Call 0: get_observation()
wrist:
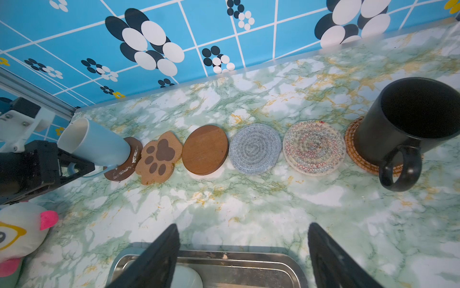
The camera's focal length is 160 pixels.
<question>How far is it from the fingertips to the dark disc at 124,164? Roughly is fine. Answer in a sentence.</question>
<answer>The separation between the fingertips and the dark disc at 124,164 measures 17 in.</answer>
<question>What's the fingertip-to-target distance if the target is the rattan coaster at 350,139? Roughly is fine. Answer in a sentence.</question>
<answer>The rattan coaster at 350,139 lies roughly 11 in from the fingertips.</answer>
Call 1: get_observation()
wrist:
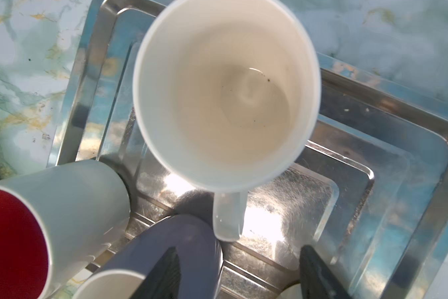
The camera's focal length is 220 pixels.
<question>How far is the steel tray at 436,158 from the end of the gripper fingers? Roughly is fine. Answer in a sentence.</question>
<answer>The distance from the fingertips to the steel tray at 436,158 is 7 in.</answer>
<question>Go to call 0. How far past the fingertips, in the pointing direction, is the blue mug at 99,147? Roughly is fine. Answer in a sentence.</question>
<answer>Moving straight along its axis, the tool tip reaches the level of the blue mug at 99,147 after 9 in.</answer>
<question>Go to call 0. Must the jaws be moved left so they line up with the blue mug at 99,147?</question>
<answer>yes</answer>
